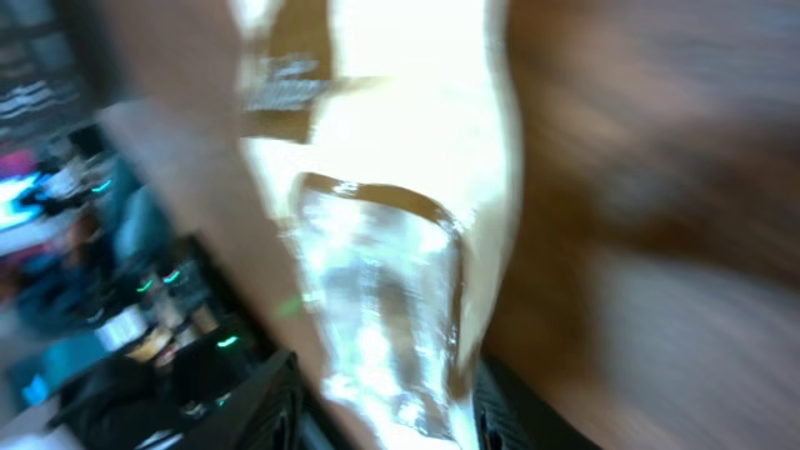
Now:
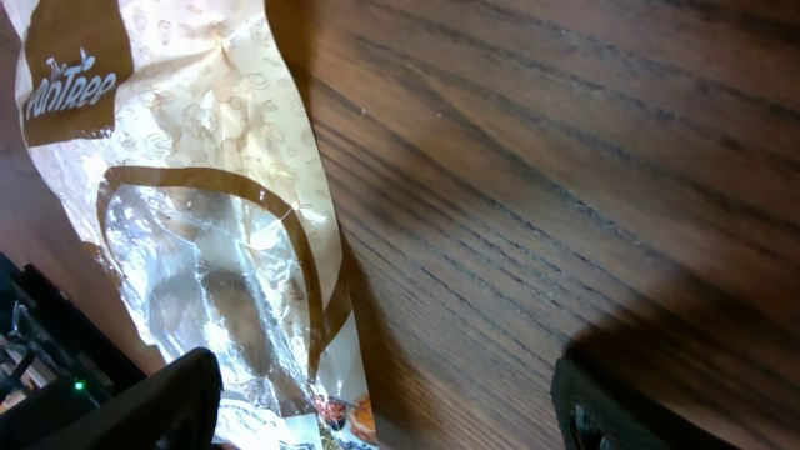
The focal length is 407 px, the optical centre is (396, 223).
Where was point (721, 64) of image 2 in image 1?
out of view
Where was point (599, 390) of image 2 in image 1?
on the gripper
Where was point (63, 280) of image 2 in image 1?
[212, 248]
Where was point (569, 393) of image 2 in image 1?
on the gripper
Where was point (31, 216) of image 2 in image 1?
[198, 190]
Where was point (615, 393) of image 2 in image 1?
on the gripper
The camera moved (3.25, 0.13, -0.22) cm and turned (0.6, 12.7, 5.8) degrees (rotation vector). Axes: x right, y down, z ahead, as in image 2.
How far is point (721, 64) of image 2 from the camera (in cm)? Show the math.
Match in image 1: out of view, so can't triangulate
Depth ≈ 5.5 cm
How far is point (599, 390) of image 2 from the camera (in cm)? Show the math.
Match in image 1: it moves with the camera, so can't triangulate
Depth ≈ 7.7 cm
